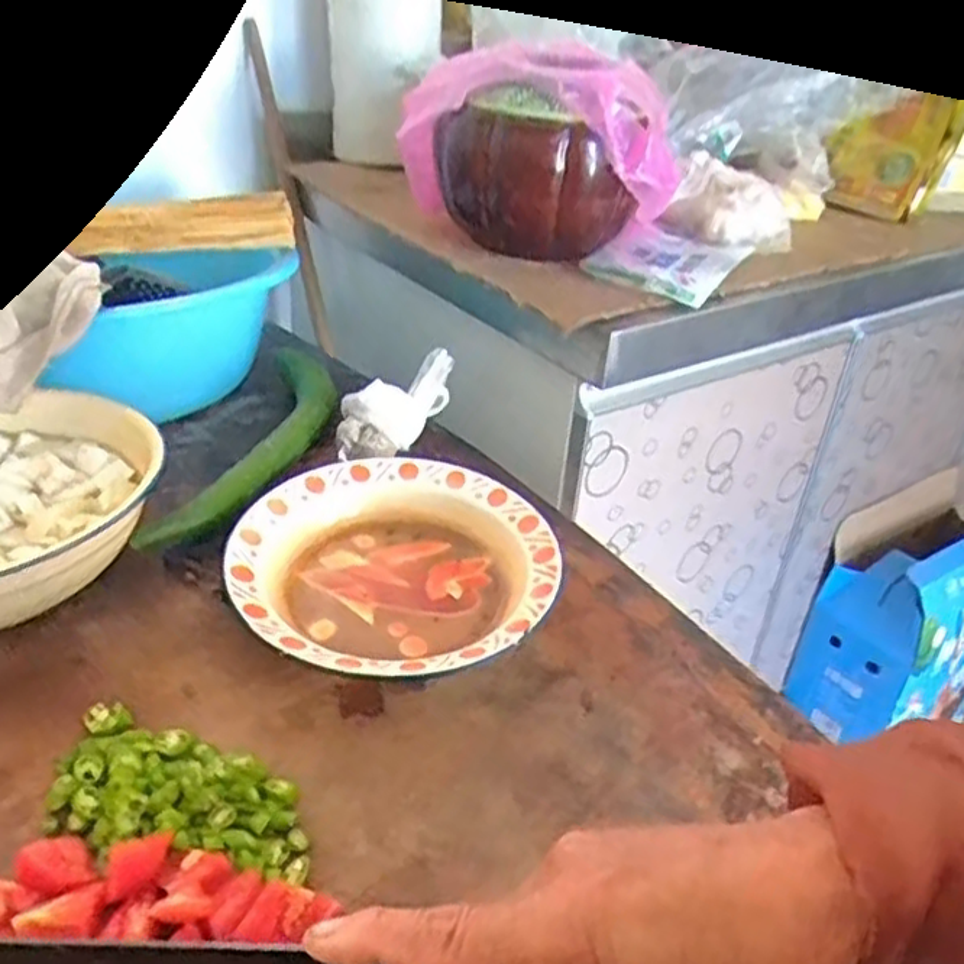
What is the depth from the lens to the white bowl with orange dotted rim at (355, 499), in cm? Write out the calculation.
Edge pixels: (223, 568), (561, 568)
Physical span across the line of sight ≈ 22.4 cm
Apparent span = 561 − 223 = 338 px
Focal length ≈ 870 px
Depth = focal length × physical span / apparent span = 870 × 22.4 / 338 = 57.7 cm
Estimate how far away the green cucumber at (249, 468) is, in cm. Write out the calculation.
Edge pixels: (313, 355), (160, 548)
Physical span across the line of sight ≈ 20.1 cm
Apparent span = √((313 − 160)² + (548 − 355)²) = 246 px
Depth = focal length × physical span / apparent span = 870 × 20.1 / 246 = 71.1 cm
